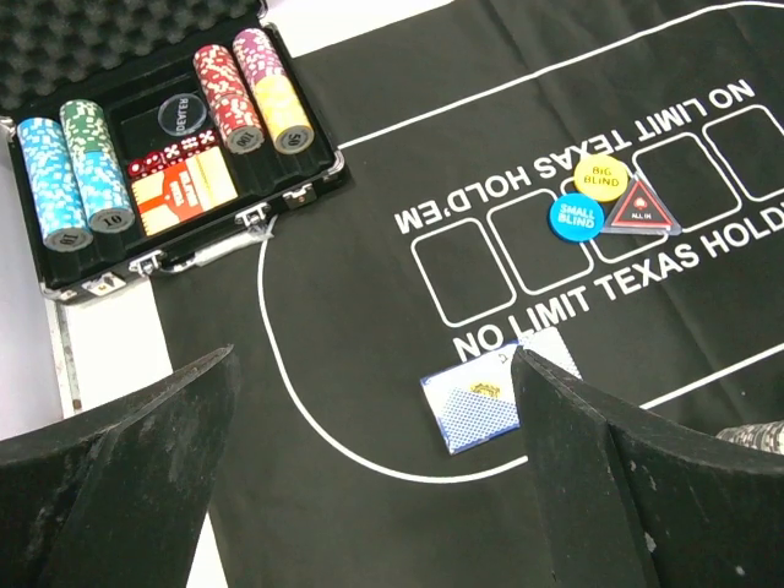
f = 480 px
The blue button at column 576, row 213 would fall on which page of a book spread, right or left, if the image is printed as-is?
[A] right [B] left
A
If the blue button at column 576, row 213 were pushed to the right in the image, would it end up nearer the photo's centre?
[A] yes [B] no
B
